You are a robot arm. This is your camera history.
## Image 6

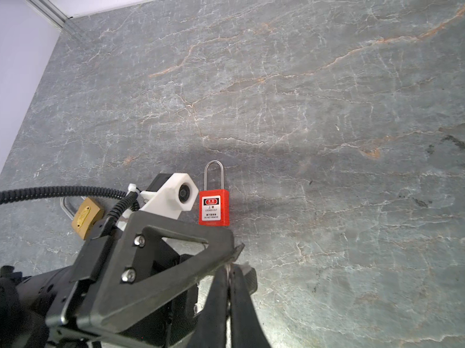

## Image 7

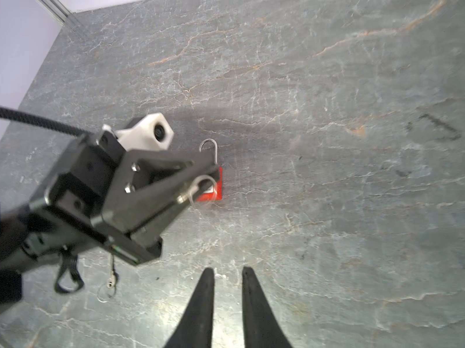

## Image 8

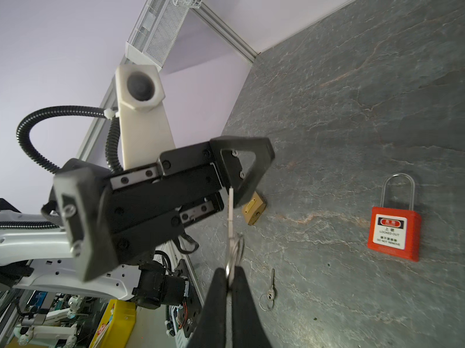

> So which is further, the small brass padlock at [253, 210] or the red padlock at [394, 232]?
small brass padlock
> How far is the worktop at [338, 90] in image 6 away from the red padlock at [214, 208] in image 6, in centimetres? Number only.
22.3
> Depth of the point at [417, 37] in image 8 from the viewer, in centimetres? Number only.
28.0
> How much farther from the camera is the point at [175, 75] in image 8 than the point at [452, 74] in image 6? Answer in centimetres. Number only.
47.5
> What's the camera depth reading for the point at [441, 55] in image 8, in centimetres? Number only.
24.9
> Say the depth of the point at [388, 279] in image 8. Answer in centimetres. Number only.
21.7
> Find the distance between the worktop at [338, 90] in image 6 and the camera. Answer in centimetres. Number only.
26.5
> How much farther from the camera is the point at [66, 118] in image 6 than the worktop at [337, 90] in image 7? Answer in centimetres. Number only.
17.5
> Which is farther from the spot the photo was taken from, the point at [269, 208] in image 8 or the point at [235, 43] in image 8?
point at [235, 43] in image 8
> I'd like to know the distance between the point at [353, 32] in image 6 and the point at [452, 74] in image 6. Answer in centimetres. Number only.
12.5
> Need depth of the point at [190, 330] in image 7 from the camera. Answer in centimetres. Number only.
6.0
